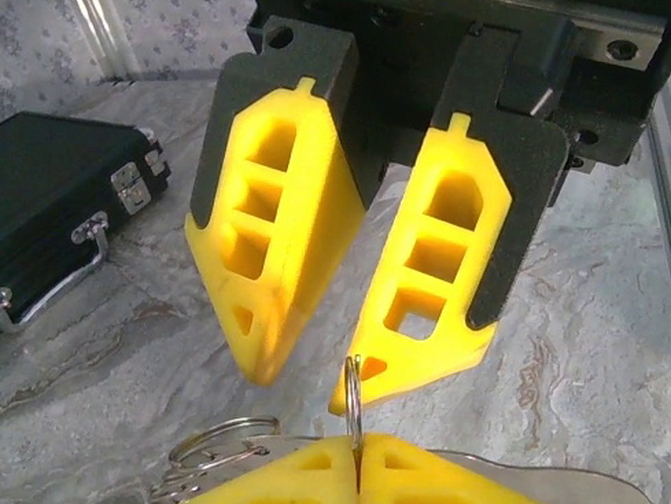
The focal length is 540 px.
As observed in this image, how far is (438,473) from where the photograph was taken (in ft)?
0.244

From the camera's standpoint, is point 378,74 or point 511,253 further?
point 378,74

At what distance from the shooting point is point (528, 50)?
0.334ft

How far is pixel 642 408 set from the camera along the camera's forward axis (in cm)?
28.2

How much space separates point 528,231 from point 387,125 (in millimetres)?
64

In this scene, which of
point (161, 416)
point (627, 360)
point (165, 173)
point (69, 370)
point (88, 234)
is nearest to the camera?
point (627, 360)

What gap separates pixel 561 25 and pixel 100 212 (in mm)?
420

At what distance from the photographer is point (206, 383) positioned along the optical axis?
13.52 inches

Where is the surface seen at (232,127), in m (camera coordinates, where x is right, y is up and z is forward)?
(-0.022, 0.027, 0.118)

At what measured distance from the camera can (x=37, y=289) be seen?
0.416 meters

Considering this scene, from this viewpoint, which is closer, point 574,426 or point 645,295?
point 574,426

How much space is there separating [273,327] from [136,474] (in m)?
0.238

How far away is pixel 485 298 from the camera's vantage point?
100 millimetres

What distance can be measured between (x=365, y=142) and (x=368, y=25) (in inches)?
1.26

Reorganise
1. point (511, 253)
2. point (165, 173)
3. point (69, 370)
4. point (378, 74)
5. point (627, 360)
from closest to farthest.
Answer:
1. point (511, 253)
2. point (378, 74)
3. point (627, 360)
4. point (69, 370)
5. point (165, 173)

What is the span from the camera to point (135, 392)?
0.348 m

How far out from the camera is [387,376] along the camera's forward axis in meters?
0.107

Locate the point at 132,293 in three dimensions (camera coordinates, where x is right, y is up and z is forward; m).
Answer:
(-0.159, -0.032, 0.424)

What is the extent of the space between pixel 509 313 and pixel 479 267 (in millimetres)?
262

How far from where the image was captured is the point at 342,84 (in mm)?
117

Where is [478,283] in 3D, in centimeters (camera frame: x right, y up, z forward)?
(2.7, -0.6, 10.1)

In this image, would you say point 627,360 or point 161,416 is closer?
point 627,360

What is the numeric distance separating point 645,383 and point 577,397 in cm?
3.9
